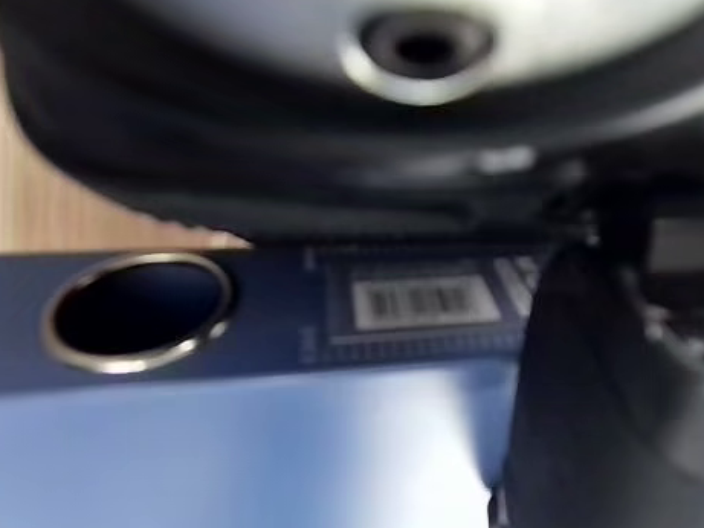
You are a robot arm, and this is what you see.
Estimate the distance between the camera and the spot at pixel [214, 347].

about 2.2 inches

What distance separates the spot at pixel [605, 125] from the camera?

about 1.6 inches

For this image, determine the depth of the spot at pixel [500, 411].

about 2.2 inches

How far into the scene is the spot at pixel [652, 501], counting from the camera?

about 1.4 inches

